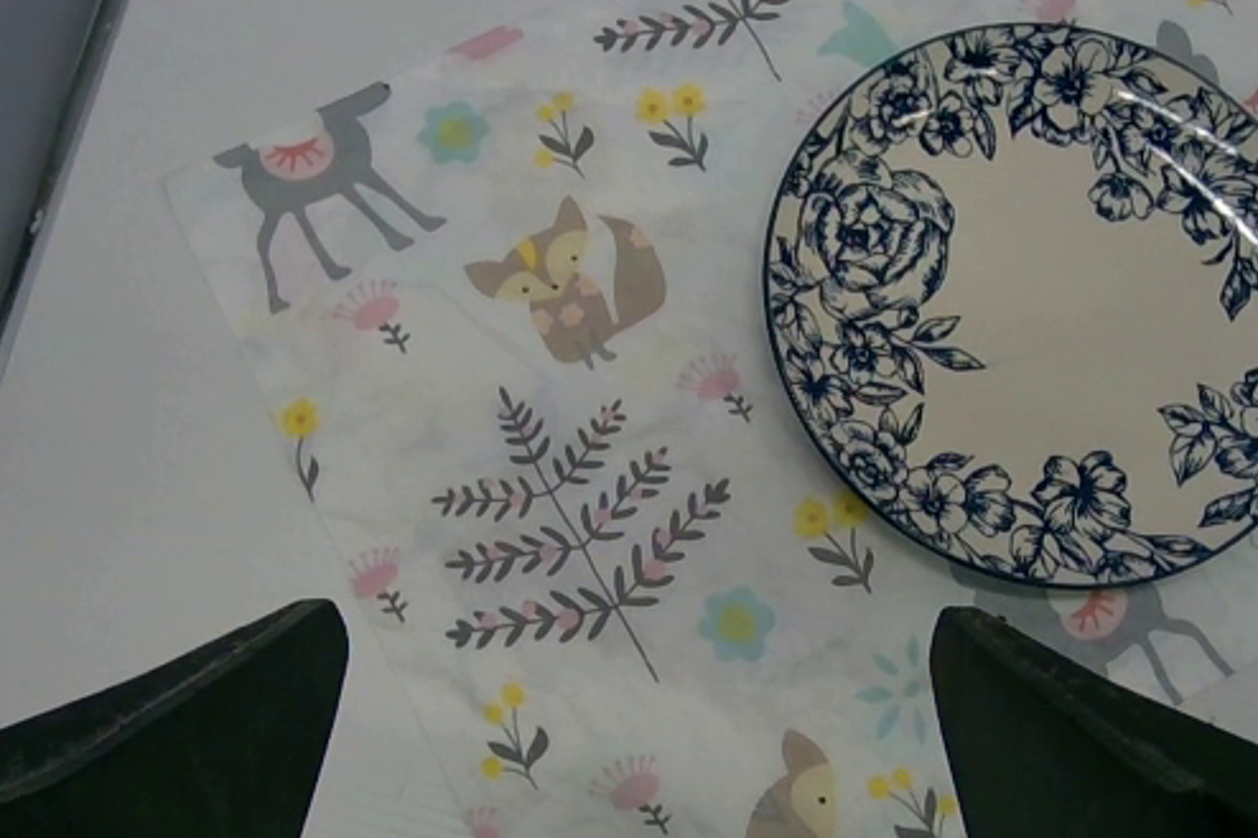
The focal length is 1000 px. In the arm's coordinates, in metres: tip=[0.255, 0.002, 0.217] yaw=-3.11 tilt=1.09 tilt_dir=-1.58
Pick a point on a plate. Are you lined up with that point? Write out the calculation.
Plate: at (1055, 284)
Where the gripper would land, going straight down: (616, 678)
Gap right in the image ~ 0.164 m
Gap up in the image ~ 0.148 m
Image right, in the arm's axes = (cos(yaw), sin(yaw)) = (cos(-3.11), sin(-3.11)) = (-1.000, -0.032)
Image up, in the arm's axes = (-sin(yaw), cos(yaw)) = (0.032, -1.000)
Move = gap right * image right + gap up * image up = 0.164 * (-1.000, -0.032) + 0.148 * (0.032, -1.000) = (-0.159, -0.153) m
New position = tip + move = (0.255, 0.002) + (-0.159, -0.153) = (0.096, -0.151) m
Distance to move = sqrt((-0.159)**2 + (-0.153)**2) = 0.221 m
Lined up (within 0.02 m)? 0.221 >= 0.02, so no
